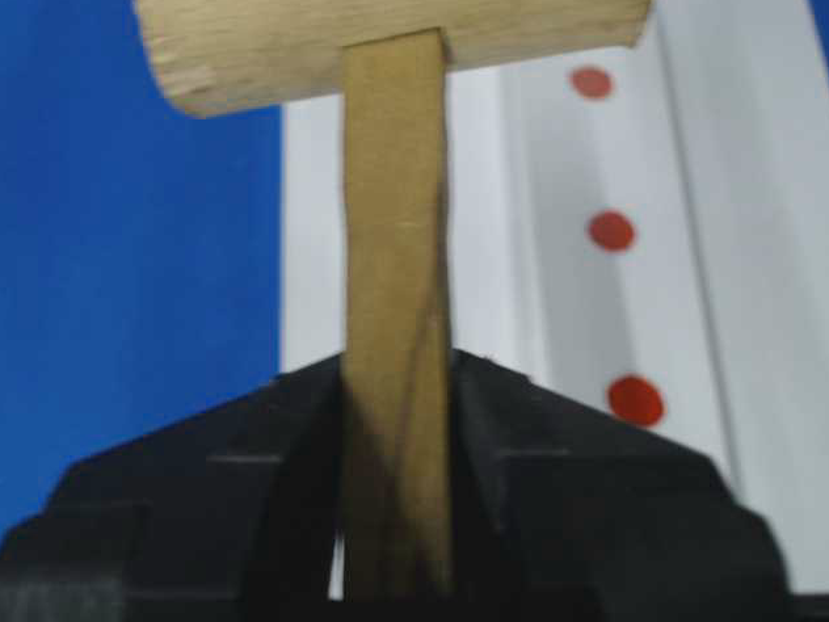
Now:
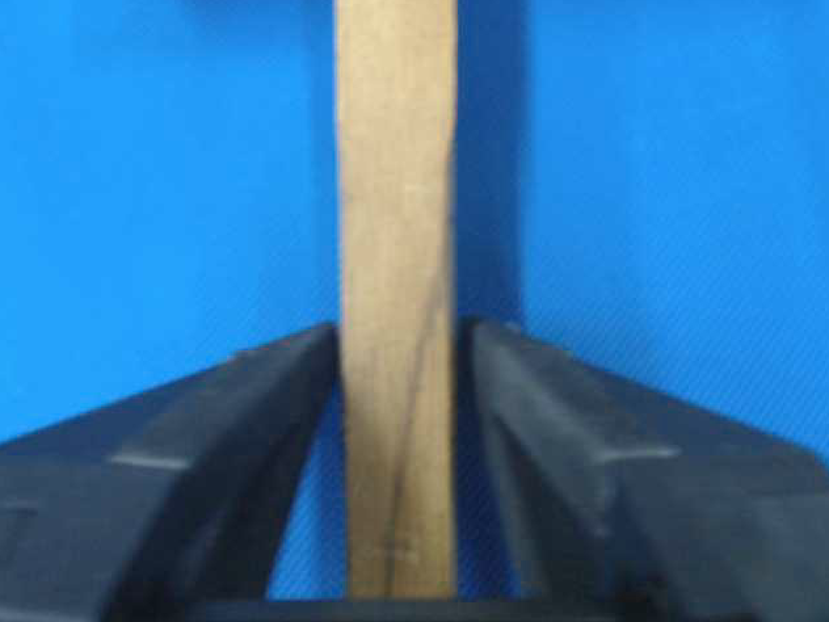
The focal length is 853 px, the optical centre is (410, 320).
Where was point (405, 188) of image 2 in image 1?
moved
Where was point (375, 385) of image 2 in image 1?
moved
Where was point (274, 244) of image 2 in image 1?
out of view
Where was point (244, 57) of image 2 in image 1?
out of view
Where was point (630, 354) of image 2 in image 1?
[128, 342]
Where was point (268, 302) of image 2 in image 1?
out of view
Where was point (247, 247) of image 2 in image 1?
out of view
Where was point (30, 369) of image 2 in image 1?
out of view
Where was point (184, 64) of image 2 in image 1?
out of view
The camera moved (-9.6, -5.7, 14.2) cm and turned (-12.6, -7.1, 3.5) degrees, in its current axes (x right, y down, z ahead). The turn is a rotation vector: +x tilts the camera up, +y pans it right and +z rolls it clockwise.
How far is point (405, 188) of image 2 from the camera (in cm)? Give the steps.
Same point in image 1: it moved, so can't triangulate
Depth by eye ≈ 12.9 cm
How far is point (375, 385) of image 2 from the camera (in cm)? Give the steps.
Same point in image 1: it moved, so can't triangulate
Depth by eye ≈ 13.1 cm
